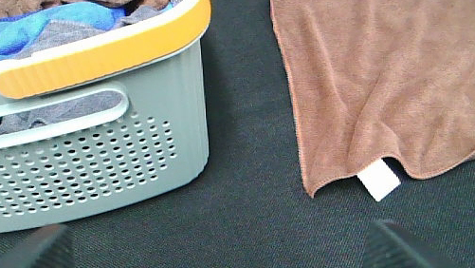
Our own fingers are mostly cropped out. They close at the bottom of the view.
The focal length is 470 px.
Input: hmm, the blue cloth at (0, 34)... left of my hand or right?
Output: Left.
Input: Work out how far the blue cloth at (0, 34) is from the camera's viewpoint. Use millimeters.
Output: ~480 millimeters.
